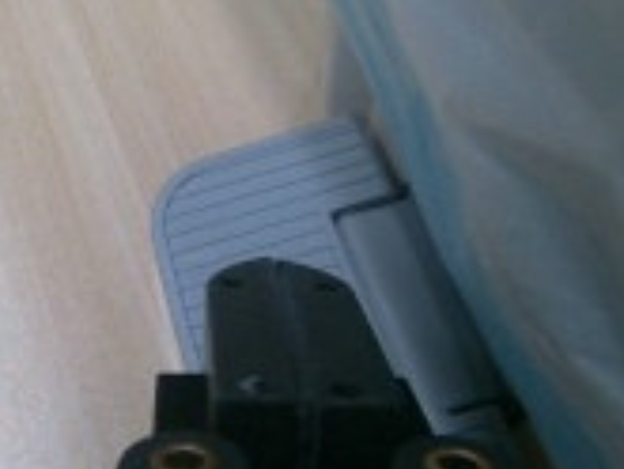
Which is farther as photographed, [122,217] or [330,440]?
[122,217]

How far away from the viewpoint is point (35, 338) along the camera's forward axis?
0.123 m

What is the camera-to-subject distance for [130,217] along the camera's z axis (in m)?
0.137

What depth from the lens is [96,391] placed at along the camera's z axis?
0.120 m

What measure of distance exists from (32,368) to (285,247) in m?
0.046

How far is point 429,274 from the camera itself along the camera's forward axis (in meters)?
0.102

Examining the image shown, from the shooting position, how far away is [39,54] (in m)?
0.153

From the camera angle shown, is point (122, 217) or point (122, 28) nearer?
point (122, 217)

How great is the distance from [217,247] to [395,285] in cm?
2.3

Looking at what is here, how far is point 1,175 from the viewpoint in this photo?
13.7 cm

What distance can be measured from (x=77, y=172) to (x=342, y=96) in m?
0.049

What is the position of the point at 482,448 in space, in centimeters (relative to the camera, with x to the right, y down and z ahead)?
(1.4, 1.8, 7.2)

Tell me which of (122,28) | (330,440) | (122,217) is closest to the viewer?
(330,440)

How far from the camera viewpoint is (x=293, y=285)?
93 millimetres

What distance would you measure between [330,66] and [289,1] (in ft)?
0.066

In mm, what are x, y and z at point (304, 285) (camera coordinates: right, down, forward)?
(-1, 6, 93)

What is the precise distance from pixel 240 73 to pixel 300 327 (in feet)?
0.275

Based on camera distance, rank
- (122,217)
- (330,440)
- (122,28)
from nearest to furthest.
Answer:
(330,440)
(122,217)
(122,28)

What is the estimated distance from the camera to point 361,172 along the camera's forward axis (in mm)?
114

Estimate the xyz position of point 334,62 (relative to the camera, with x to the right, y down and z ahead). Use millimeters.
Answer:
(4, -32, 159)

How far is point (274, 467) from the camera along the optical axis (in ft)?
0.241
